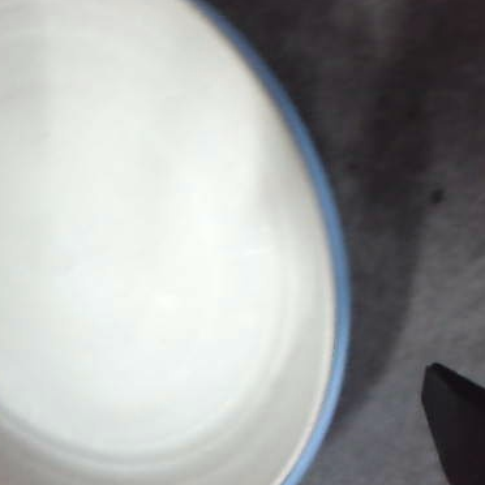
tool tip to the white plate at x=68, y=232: 108 mm.
